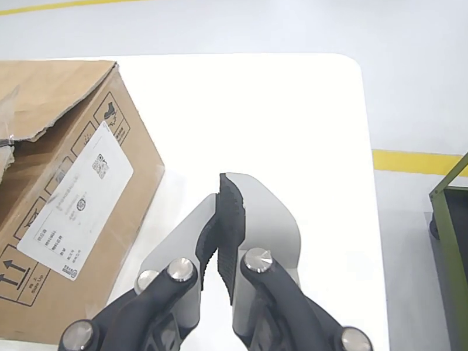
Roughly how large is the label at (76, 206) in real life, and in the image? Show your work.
True size ~ 12.9 cm
Edges: (44, 265), (115, 138)
Size in pixels = sqrt((115 - 44)**2 + (265 - 138)**2) = 145 px
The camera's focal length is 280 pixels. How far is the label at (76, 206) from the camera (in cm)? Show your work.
Depth = focal length * true size / size in pixels = 280 * 12.9 / 145 = 24.9 cm
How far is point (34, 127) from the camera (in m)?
0.203
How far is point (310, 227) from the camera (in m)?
0.324
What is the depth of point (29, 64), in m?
0.276
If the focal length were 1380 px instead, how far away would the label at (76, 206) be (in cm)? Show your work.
Depth = focal length * true size / size in pixels = 1380 * 12.9 / 145 = 122.8 cm
